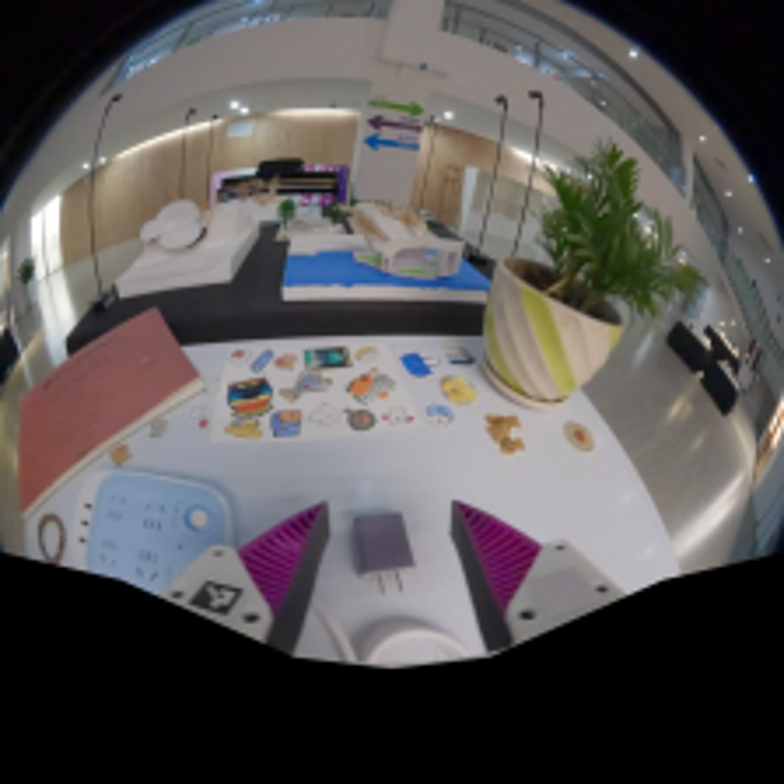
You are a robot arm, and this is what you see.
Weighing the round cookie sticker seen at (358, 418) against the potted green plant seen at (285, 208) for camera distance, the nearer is the round cookie sticker.
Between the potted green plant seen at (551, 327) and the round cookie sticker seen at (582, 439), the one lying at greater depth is the round cookie sticker.
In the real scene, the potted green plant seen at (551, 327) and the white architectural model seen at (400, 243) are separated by 15.8 inches, point to point.
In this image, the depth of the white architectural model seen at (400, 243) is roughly 22.2 inches.
